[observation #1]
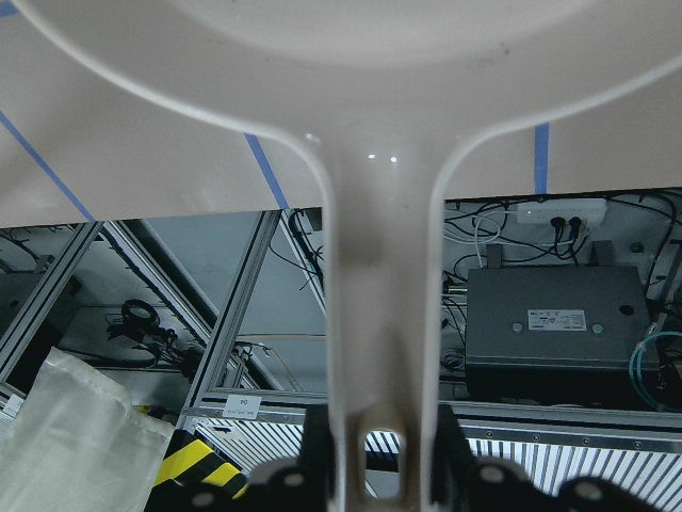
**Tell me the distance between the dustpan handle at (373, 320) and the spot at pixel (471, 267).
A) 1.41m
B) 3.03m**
A) 1.41m

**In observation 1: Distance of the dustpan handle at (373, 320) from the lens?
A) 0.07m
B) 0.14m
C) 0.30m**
B) 0.14m

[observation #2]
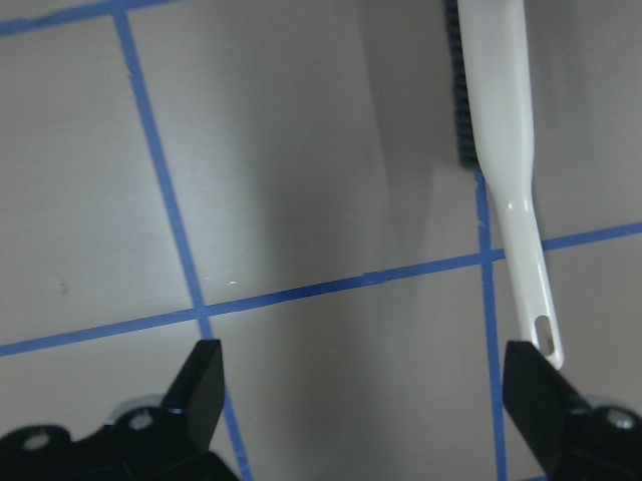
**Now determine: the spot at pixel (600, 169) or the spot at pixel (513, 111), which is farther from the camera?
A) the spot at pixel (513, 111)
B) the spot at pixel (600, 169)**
B) the spot at pixel (600, 169)

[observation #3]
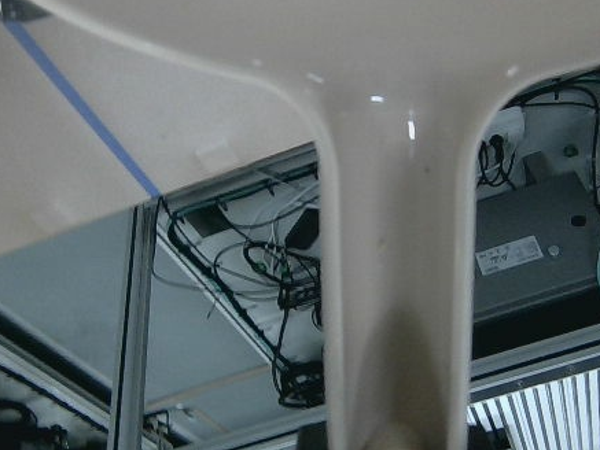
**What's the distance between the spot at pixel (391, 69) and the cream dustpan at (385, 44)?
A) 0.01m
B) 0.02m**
A) 0.01m

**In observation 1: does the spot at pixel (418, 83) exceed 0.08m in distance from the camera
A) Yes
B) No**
A) Yes

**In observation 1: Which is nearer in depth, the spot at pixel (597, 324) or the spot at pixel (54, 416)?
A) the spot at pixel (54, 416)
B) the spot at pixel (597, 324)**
B) the spot at pixel (597, 324)

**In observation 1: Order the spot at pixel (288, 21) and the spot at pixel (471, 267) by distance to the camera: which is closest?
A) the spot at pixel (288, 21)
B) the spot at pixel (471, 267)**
A) the spot at pixel (288, 21)

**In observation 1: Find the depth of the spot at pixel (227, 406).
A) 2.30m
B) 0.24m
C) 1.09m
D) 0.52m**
C) 1.09m

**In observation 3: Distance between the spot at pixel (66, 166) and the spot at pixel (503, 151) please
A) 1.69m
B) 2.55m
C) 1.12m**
C) 1.12m

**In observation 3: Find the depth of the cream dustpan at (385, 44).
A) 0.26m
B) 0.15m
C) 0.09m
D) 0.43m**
B) 0.15m

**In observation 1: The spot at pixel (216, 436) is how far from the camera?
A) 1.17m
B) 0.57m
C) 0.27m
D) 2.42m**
A) 1.17m

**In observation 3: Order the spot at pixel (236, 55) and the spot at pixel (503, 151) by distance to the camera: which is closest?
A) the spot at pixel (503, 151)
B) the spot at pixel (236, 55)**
B) the spot at pixel (236, 55)

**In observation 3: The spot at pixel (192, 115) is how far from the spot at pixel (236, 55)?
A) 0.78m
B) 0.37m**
B) 0.37m

